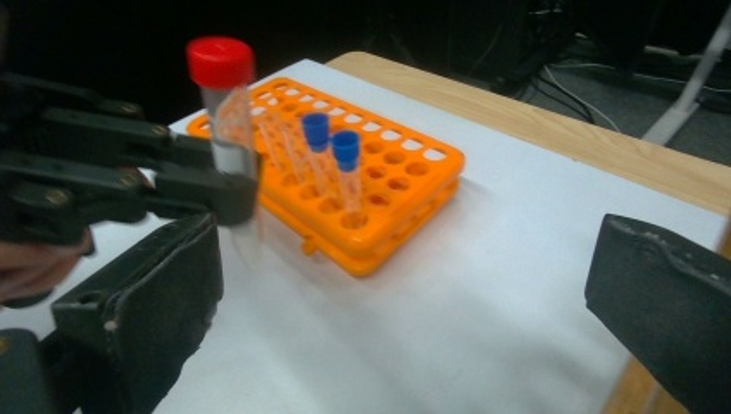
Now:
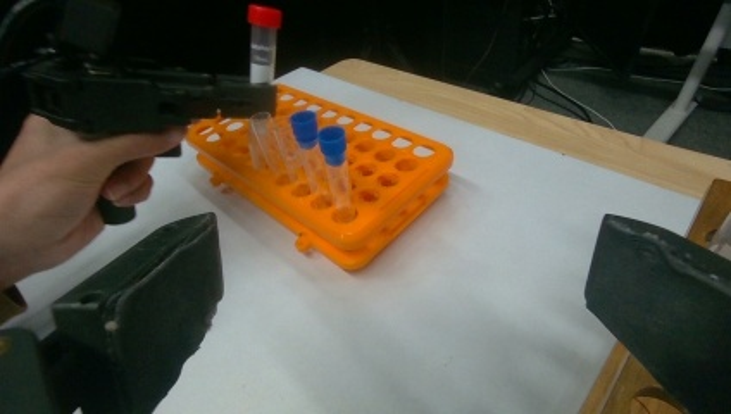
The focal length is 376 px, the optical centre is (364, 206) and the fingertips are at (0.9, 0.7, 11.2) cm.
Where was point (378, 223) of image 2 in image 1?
[388, 229]
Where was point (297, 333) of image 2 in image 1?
[304, 340]
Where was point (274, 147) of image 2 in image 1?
[281, 145]
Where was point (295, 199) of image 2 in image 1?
[303, 201]
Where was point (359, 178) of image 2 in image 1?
[368, 181]
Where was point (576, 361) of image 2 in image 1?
[588, 377]
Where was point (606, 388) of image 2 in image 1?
[620, 410]
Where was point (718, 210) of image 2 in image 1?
out of view
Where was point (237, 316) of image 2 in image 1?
[241, 320]
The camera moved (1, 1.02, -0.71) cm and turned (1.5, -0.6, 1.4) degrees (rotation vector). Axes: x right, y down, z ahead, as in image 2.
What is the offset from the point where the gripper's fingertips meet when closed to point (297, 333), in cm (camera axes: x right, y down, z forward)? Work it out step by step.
Same point in image 1: (304, 340)
Lens distortion: small
Without the rotation = (304, 340) rotated by (-1.5, 0.6, -1.4) degrees = (311, 352)
Shift in y = 352 − 333 = 19 px
Pixels from centre = 352 − 206 = 146 px
Depth = (focal length × move down − pixels from centre × move ahead) / shift = (376 × 1.02 − 146 × (-0.71)) / 19 = (383.52 − (-103.66)) / 19 = 487.18 / 19 = 25.6 cm
Right of the camera = (x − centre x) × depth / focal length = (297 − 364) × 25.6 / 376 = -4.6 cm
Down from the camera = (y − centre y) × depth / focal length = (333 − 206) × 25.6 / 376 = 8.6 cm
From the fingertips = (right, down, depth) − fingertips = (-4.6, 8.6, 25.6) − (0.9, 0.7, 11.2) = (-5.5, 7.9, 14.4) cm
Would the fingertips close on that exact spot? no
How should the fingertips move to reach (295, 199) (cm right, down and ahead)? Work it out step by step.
Same point in image 1: (303, 201)
Lens distortion: small, but there's too little parallax to triangulate reliably
Depth ≈ 27.5 cm
Right of the camera = (x − centre x) × depth / focal length = (295 − 364) × 27.5 / 376 = -5.0 cm
Down from the camera = (y − centre y) × depth / focal length = (199 − 206) × 27.5 / 376 = -0.5 cm
From the fingertips = (right, down, depth) − fingertips = (-5.0, -0.5, 27.5) − (0.9, 0.7, 11.2) = (-5.9, -1.2, 16.3) cm
Would the fingertips close on that exact spot? no
